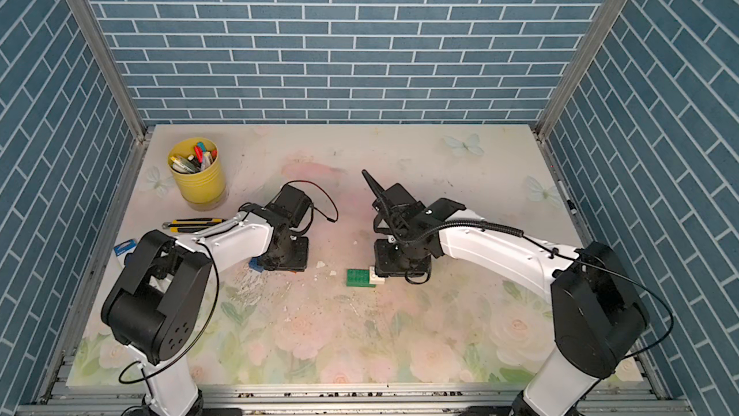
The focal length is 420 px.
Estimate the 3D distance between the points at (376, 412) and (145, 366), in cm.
45.8
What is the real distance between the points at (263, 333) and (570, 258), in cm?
60.3
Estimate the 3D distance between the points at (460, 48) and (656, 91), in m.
0.417
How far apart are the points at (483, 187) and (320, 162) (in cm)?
43.7
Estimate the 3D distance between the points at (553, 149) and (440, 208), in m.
0.779
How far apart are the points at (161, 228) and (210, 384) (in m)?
0.384
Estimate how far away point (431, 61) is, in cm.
109.2
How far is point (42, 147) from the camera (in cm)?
84.7
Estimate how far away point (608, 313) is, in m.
0.469
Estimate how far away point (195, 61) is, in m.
1.090
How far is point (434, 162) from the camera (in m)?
1.179
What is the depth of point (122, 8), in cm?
97.3
